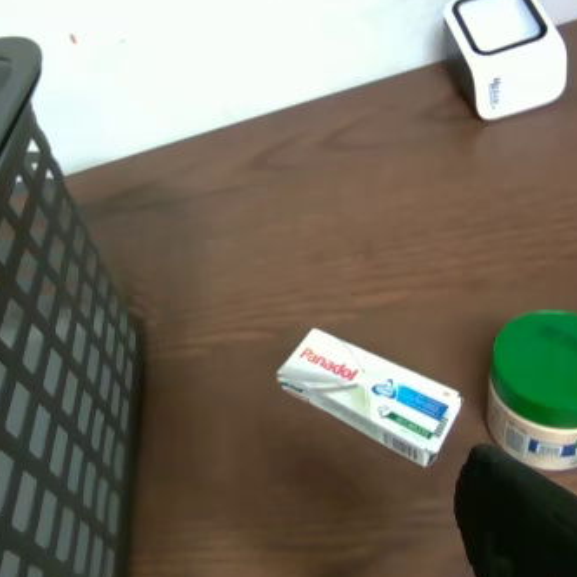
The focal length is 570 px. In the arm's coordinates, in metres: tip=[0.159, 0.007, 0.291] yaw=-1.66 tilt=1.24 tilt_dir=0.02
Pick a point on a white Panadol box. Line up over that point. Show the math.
White Panadol box: pixel (376, 395)
Where the gripper would land: below the picture
Error right in the picture ~ 0.033 m
Error up in the picture ~ 0.169 m
Picture right, in the arm's axes = (cos(yaw), sin(yaw)) = (cos(-1.66), sin(-1.66)) = (-0.089, -0.996)
Picture up, in the arm's axes = (-sin(yaw), cos(yaw)) = (0.996, -0.089)
Move = error right * picture right + error up * picture up = 0.033 * (-0.089, -0.996) + 0.169 * (0.996, -0.089) = (0.165, -0.048) m
Goal = tip + move = (0.159, 0.007) + (0.165, -0.048) = (0.324, -0.041) m
Length of the move = sqrt(0.165**2 + (-0.048)**2) = 0.172 m
Already lined up (within 0.02 m)? 0.172 >= 0.02, so no
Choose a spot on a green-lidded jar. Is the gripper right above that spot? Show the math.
Green-lidded jar: pixel (557, 371)
Where the gripper would land: below the picture
Error right in the picture ~ 0.129 m
Error up in the picture ~ 0.135 m
Picture right, in the arm's axes = (cos(yaw), sin(yaw)) = (cos(-1.66), sin(-1.66)) = (-0.089, -0.996)
Picture up, in the arm's axes = (-sin(yaw), cos(yaw)) = (0.996, -0.089)
Move = error right * picture right + error up * picture up = 0.129 * (-0.089, -0.996) + 0.135 * (0.996, -0.089) = (0.123, -0.140) m
Goal = tip + move = (0.159, 0.007) + (0.123, -0.140) = (0.282, -0.133) m
Length of the move = sqrt(0.123**2 + (-0.140)**2) = 0.186 m
Lined up (within 0.02 m)? 0.186 >= 0.02, so no
